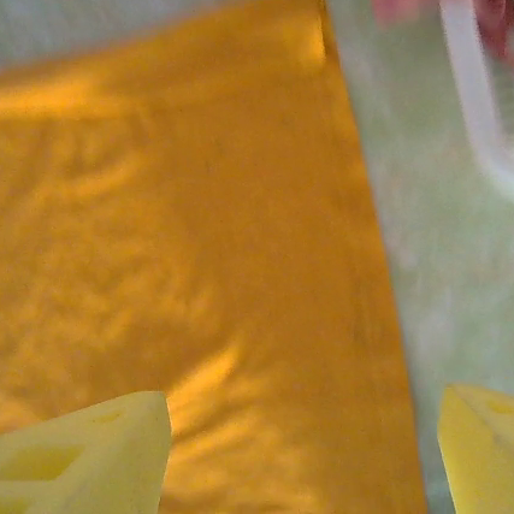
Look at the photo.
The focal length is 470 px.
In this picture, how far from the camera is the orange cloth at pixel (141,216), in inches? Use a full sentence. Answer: From the lens, the orange cloth at pixel (141,216) is about 13.1in away.
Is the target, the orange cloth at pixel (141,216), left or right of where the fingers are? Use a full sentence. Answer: Horizontally, the orange cloth at pixel (141,216) is offset from the gripper to the left.
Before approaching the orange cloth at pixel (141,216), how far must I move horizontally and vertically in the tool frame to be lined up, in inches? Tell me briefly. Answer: Go 4.4in to the left and 2.4in down.
